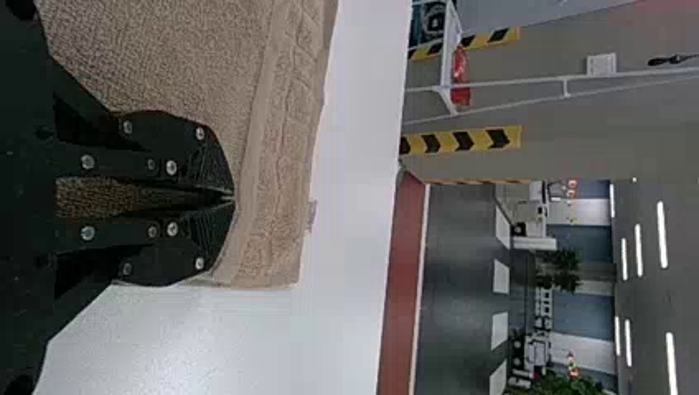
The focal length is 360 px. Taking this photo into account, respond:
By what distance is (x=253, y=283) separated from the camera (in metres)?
0.233

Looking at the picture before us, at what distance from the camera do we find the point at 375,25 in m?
0.394

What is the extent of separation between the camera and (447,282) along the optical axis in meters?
3.589

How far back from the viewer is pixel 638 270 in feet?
27.858

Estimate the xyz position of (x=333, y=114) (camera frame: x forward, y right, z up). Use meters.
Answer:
(0.323, -0.019, 0.074)

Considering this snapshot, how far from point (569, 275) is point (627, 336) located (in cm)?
253.8

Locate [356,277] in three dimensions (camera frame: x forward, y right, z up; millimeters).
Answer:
(354, 2, -80)

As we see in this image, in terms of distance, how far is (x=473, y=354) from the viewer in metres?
4.625

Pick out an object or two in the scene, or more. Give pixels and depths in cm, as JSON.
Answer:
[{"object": "towel", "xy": [281, 155], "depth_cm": 25.7}]

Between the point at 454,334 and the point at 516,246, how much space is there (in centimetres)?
531.9

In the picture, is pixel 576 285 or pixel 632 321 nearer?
pixel 632 321

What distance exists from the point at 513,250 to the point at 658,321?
294.1cm

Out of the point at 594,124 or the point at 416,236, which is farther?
the point at 416,236

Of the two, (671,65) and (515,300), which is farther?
(515,300)

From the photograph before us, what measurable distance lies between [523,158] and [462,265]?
2271mm

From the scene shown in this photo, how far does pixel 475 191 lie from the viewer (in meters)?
4.798

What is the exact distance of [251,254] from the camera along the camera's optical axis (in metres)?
0.231

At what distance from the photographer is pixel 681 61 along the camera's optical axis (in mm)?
1526
